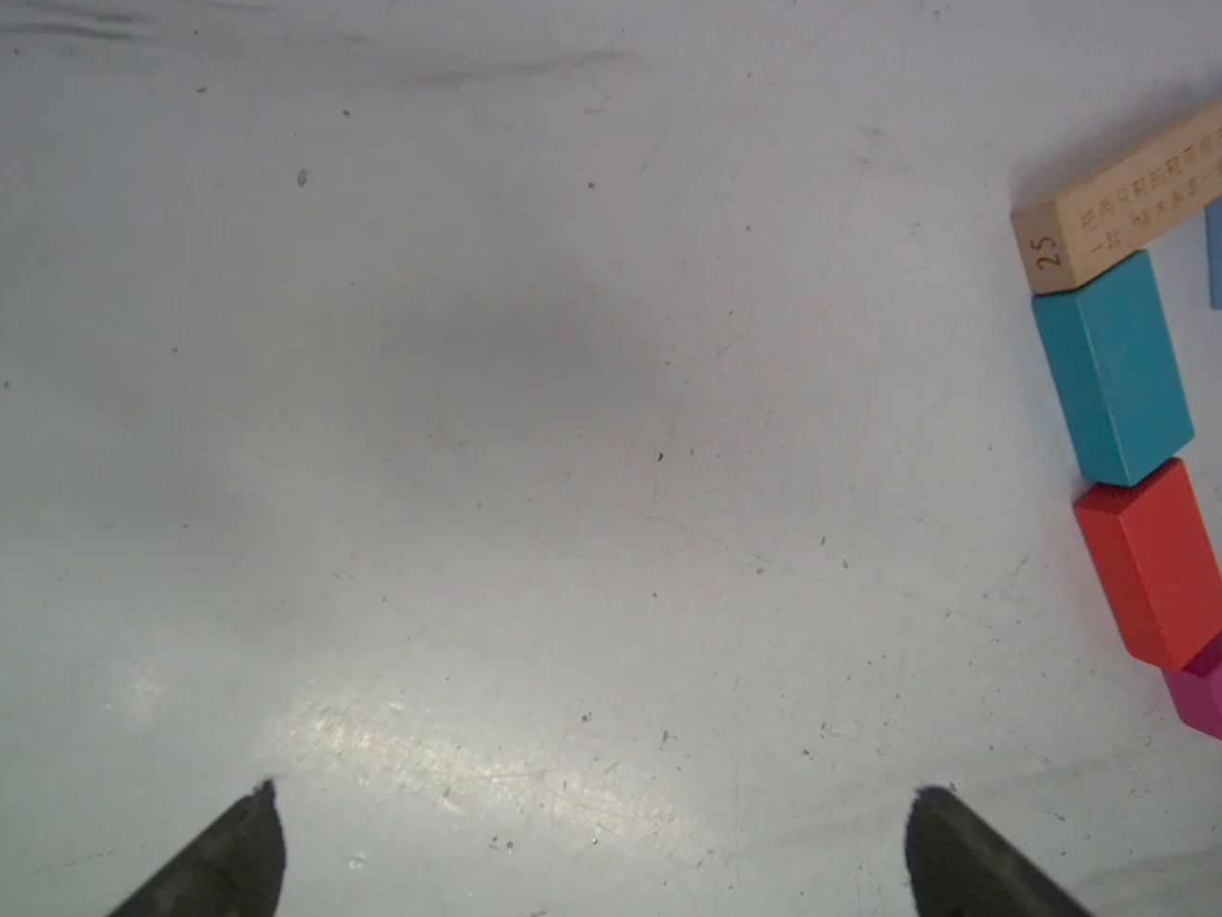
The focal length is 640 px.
In real life, the teal brick near (1103, 327) is about fifty-nine millimetres long.
Measured from the camera, the teal brick near (1103, 327) is one hundred eighty-one millimetres away.
